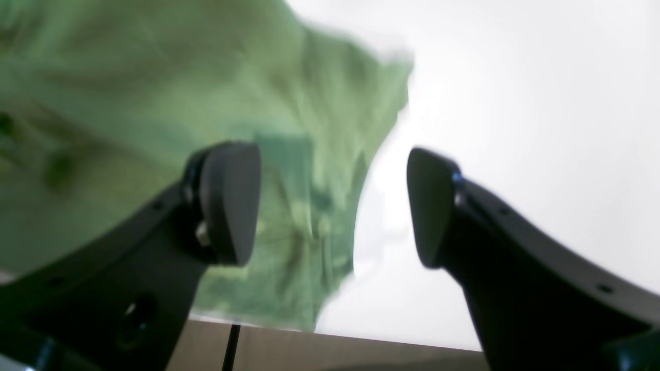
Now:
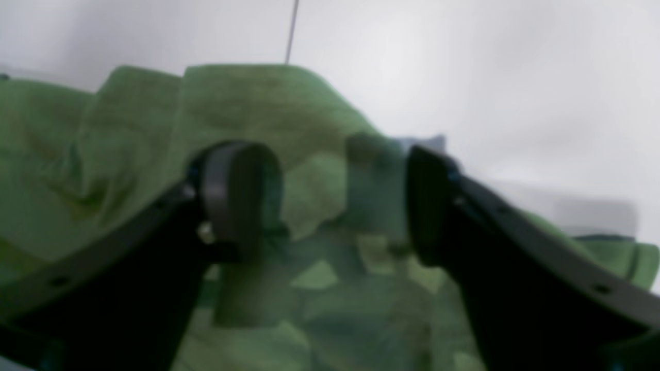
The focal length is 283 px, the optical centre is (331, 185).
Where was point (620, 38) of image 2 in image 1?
out of view
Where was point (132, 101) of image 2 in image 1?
out of view
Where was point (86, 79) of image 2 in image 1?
out of view
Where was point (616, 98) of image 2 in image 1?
out of view
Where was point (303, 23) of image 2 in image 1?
out of view
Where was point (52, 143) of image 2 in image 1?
out of view
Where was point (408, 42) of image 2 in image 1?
out of view
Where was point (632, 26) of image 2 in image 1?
out of view
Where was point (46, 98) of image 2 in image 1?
out of view
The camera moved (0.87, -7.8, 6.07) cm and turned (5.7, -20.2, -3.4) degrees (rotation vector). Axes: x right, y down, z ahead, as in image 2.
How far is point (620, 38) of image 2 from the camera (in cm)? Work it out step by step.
Same point in image 1: out of view, so can't triangulate
Estimated depth ≈ 10.1 cm
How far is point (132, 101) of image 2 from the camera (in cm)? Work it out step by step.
Same point in image 1: out of view, so can't triangulate
Estimated depth ≈ 12.4 cm
